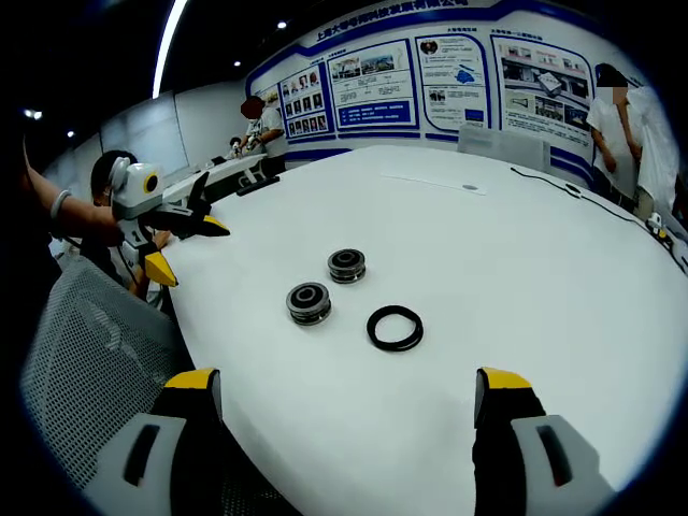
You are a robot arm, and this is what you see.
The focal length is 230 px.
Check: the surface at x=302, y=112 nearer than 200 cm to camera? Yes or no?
no
